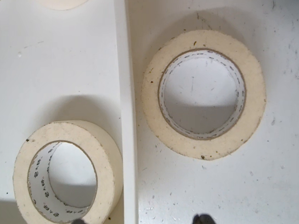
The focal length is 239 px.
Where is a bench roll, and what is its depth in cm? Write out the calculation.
Location: (204, 147)
Endpoints: (160, 140), (247, 48)
Size in the image = sqrt((247 - 160)^2 + (140 - 48)^2) = 127 px
True size: about 11.3 cm
Distance from the camera = focal length * true size / size in the image = 239 * 11.3 / 127 = 21.3 cm
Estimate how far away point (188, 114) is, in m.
0.263
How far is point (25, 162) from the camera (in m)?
0.261
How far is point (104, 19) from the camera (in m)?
0.286
